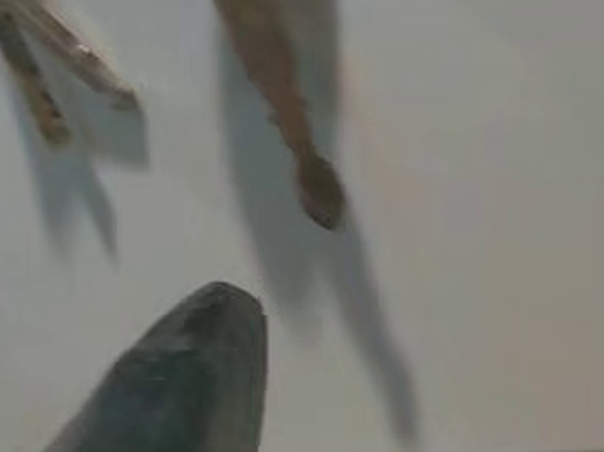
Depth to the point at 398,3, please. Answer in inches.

4.9 in

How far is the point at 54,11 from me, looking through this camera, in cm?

16.2 cm

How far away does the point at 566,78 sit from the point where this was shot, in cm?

11.6 cm

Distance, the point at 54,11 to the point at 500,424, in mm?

112 mm

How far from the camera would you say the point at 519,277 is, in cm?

13.0 cm

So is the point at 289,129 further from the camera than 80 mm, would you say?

yes

